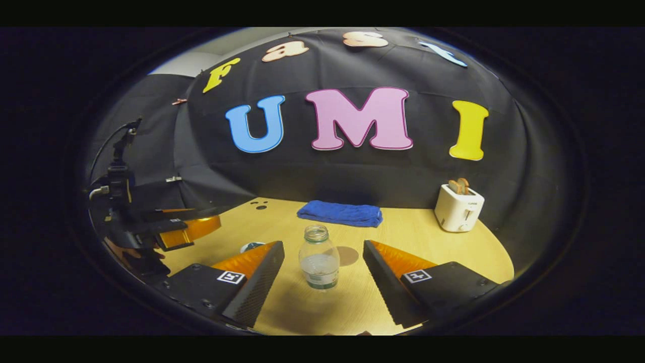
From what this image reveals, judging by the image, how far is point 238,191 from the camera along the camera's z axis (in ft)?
2.681

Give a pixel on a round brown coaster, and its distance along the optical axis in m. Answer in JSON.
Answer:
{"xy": [347, 255], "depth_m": 0.403}

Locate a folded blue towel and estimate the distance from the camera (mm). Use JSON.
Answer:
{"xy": [339, 213], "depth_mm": 632}

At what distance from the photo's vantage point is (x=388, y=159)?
1.814ft

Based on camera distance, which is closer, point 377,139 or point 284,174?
point 377,139

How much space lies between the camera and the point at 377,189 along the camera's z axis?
0.630 metres

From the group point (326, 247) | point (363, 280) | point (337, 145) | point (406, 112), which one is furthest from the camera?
point (337, 145)

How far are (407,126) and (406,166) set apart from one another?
0.170 meters

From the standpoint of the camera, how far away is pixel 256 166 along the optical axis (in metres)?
0.735

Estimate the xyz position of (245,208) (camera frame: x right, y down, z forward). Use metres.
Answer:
(-0.407, 0.136, 0.759)

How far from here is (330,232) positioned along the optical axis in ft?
1.748

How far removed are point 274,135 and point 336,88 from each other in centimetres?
32.6

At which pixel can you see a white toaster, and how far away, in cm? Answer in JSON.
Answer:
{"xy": [458, 210], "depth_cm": 35.8}

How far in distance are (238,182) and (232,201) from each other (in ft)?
0.450

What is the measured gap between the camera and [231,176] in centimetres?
79.4

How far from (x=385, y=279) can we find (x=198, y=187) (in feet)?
3.216

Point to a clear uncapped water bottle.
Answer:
[318,257]

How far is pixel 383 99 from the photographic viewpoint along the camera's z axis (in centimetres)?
45.1

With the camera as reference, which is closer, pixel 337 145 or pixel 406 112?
pixel 406 112

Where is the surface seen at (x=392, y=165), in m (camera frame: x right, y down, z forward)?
(0.261, -0.087, 0.559)

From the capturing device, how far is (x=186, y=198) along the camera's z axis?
2.252 feet
